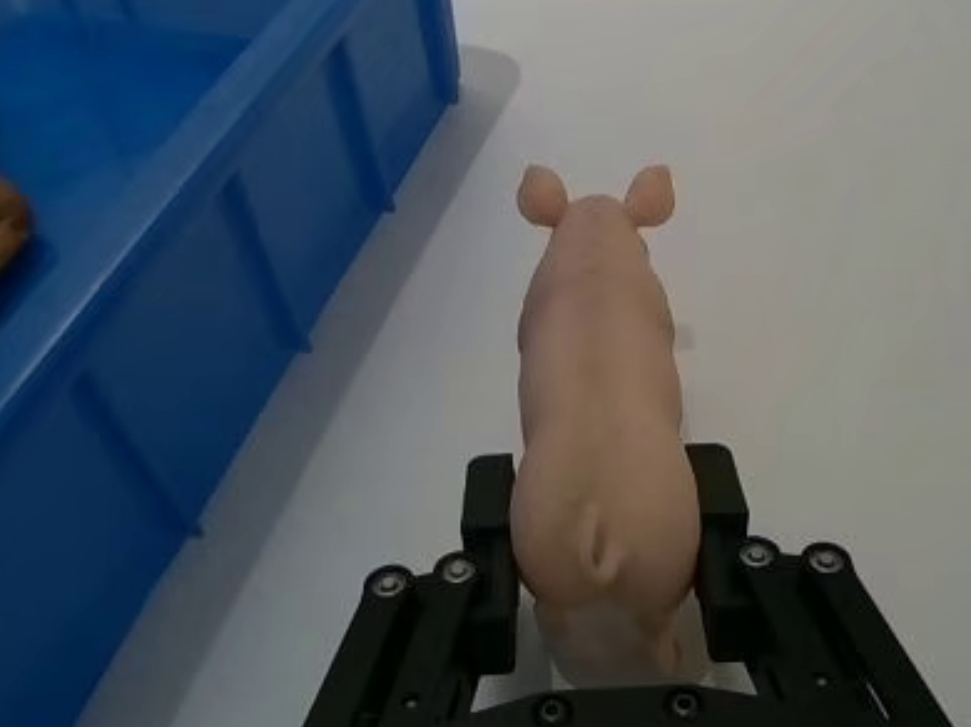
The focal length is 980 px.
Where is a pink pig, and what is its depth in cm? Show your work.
Position in the image: (593, 359)
Edge pixels: (521, 428), (683, 420)
Span in the image = sqrt((683 - 521)^2 + (428 - 420)^2) = 162 px
Physical span: about 2.6 cm
Depth = focal length * physical span / span in the image = 980 * 2.6 / 162 = 15.7 cm
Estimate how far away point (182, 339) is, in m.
0.173
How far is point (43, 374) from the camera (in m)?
0.136
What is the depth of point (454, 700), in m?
0.123
